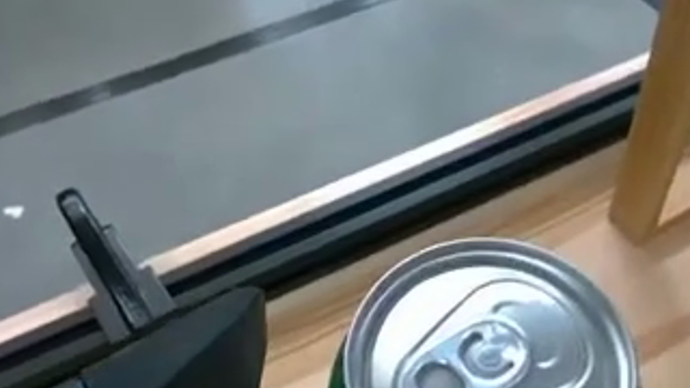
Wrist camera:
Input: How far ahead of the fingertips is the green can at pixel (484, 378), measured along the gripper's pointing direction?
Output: Something like 0.9 centimetres.
